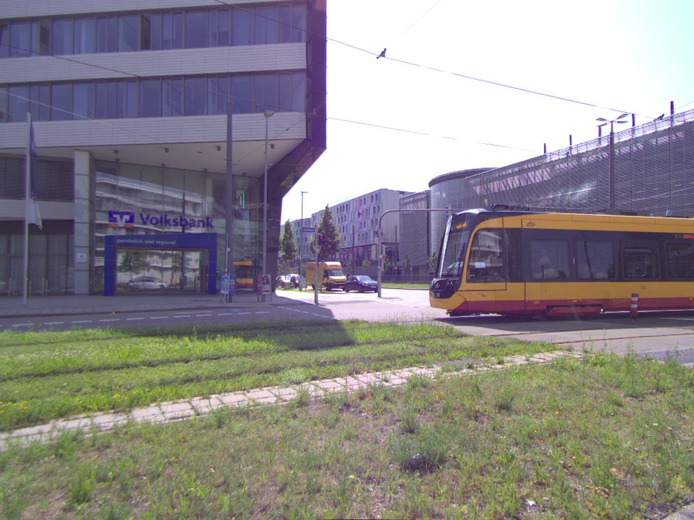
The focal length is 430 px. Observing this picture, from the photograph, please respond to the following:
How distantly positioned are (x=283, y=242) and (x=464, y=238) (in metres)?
30.4

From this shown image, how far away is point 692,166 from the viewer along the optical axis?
56136mm

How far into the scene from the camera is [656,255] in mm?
14135

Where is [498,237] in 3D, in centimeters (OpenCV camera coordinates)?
(468, -68, 1300)

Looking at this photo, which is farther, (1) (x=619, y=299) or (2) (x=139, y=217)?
(2) (x=139, y=217)

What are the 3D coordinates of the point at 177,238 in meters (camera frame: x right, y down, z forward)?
(-10.73, -1.34, 27.57)

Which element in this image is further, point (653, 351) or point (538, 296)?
point (538, 296)

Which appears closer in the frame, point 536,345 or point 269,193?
point 536,345

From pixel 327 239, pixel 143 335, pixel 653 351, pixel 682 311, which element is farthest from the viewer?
pixel 327 239

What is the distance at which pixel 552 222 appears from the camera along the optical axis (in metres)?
13.2

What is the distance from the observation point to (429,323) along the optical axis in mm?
10223

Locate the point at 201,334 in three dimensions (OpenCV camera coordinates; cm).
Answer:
(-312, 155, 932)

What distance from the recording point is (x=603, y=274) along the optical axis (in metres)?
13.4

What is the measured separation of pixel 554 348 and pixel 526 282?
221 inches

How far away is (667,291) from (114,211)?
97.3 ft

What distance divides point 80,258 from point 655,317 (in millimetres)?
28526

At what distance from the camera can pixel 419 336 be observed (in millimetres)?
8878

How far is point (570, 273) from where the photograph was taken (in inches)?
521

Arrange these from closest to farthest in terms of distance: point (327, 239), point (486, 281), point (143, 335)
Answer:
point (143, 335) → point (486, 281) → point (327, 239)

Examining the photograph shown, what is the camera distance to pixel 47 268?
28.4 metres

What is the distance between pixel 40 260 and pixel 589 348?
32091 mm

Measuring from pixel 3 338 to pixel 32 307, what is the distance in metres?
7.01

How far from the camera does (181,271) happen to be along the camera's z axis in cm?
3397
